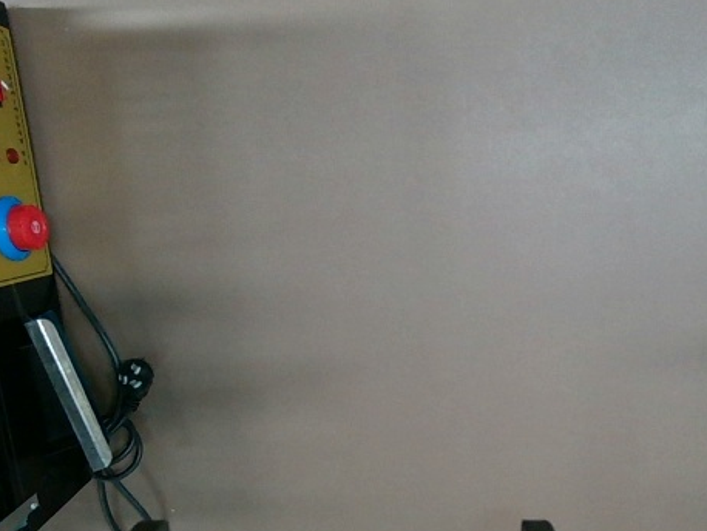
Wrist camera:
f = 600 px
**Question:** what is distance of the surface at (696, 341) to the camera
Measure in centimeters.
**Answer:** 57.4 cm or so.

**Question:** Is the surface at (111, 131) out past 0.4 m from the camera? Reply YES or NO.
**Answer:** YES.

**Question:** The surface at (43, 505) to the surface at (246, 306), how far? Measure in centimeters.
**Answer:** ~24.6 cm

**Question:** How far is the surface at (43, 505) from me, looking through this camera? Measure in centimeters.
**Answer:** The surface at (43, 505) sits about 53.0 cm away.

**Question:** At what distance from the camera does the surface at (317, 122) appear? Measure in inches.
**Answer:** Approximately 22.6 in.

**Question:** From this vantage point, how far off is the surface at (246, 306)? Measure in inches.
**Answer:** Approximately 23.7 in.

